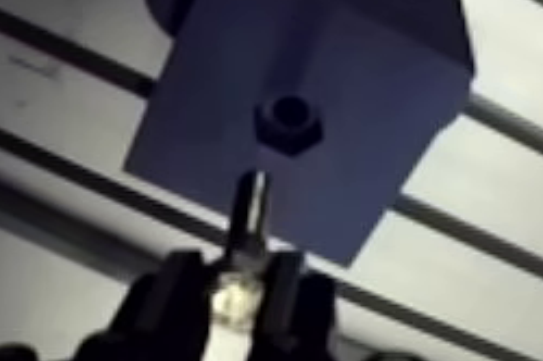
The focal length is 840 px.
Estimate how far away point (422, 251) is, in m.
0.336
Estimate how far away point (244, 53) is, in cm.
21.2
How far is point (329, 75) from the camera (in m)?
0.216
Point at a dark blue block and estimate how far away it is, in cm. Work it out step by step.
Position in the image: (322, 27)
Endpoints: (179, 22), (431, 140)
Apparent size = √((431 − 179)² + (140 − 22)²) = 278 px
Physical size ≈ 7.4 cm
Depth = focal length × physical size / apparent size = 840 × 7.4 / 278 = 22.4 cm
